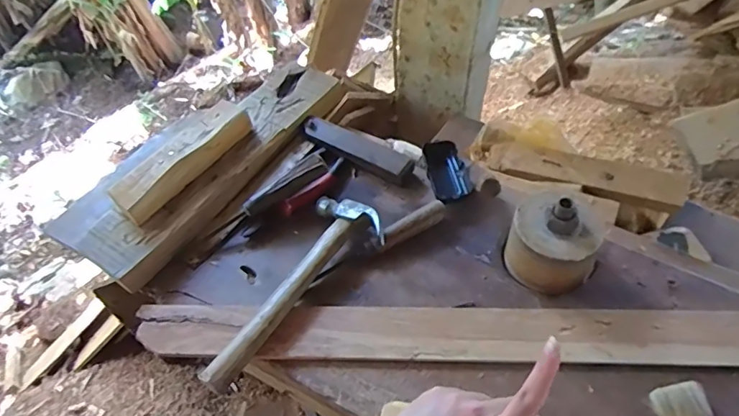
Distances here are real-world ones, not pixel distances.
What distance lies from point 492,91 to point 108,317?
216.6 centimetres

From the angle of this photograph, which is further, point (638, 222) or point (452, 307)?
point (638, 222)

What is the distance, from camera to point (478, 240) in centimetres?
64.2

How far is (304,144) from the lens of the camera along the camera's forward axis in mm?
763

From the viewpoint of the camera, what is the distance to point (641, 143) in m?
1.838

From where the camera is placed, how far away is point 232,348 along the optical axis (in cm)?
54.0

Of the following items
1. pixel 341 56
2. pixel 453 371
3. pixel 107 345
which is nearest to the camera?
pixel 453 371

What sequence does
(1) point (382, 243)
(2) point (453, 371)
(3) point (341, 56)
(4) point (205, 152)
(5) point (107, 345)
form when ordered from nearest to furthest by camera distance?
(2) point (453, 371) < (1) point (382, 243) < (4) point (205, 152) < (3) point (341, 56) < (5) point (107, 345)

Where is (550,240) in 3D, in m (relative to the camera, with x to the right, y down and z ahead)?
(0.203, 0.037, 0.551)

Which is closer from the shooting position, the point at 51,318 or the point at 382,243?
the point at 382,243

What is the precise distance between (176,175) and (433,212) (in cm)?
34.8

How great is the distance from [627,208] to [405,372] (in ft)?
1.407

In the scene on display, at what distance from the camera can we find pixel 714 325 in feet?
1.796

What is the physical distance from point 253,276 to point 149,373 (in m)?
1.005

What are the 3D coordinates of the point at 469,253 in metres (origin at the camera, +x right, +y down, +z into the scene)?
(0.129, 0.059, 0.631)

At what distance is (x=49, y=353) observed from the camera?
1.723 m

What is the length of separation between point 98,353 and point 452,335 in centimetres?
138.6

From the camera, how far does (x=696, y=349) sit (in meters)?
0.533

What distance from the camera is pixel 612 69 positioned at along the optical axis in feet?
7.236

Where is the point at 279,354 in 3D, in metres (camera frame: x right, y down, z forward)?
(-0.102, 0.166, 0.555)

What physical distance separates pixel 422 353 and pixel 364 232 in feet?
0.556

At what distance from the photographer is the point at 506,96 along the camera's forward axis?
2575mm

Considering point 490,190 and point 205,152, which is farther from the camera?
point 205,152
